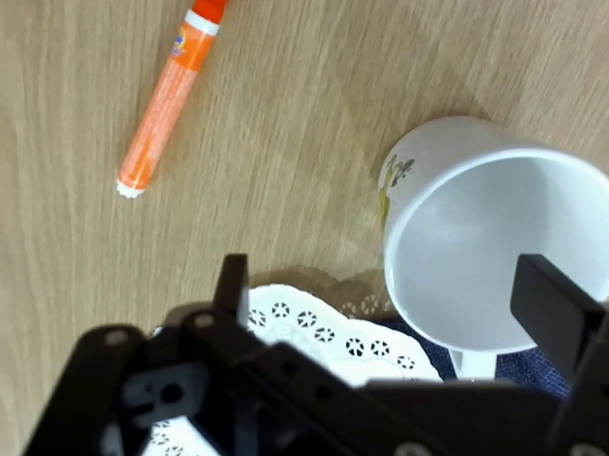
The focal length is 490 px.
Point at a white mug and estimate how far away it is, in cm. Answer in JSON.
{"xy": [493, 199], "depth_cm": 27.4}
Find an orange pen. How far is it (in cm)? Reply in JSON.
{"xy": [198, 29], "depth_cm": 22.7}
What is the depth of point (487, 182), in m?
0.271
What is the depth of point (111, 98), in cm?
25.4
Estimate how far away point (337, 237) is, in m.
0.288
